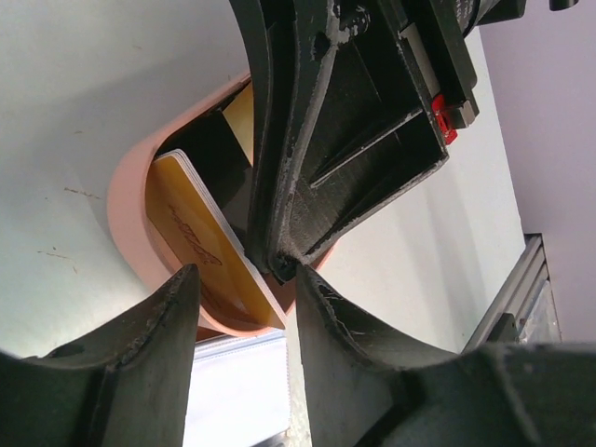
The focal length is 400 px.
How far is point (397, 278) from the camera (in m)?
0.34
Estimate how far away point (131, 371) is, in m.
0.06
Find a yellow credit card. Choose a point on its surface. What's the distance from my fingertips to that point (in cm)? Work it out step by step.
Where the fingertips would meet: at (246, 272), depth ≈ 14.9 cm
Yellow credit card: at (183, 213), depth ≈ 15.2 cm
Forward = object depth − fingertip depth = 15.2 − 14.9 = 0.3 cm
Right of the fingertips ≈ -2.4 cm
Down from the fingertips ≈ -2.2 cm
Distance = √(forward² + right² + down²) = √(0.3² + (-2.4)² + (-2.2)²) = 3.3 cm
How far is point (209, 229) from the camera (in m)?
0.15
